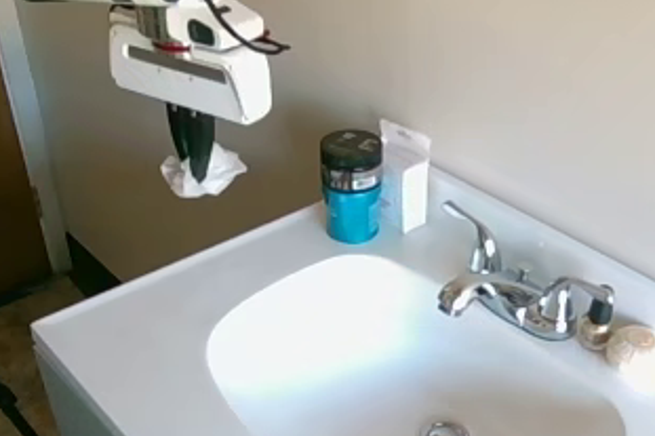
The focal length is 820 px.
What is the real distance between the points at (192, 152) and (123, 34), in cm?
14.2
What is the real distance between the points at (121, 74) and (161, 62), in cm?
6.9
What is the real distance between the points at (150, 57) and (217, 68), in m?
0.10
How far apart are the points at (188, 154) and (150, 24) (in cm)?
15.7
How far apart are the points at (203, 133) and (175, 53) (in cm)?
9.8
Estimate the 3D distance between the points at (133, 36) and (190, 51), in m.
0.10
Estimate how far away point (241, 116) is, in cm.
83.4
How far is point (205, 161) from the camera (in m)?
0.93
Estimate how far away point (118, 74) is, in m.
0.91
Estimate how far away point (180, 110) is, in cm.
89.2
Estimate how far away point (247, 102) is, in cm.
82.8
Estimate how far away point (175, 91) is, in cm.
87.1
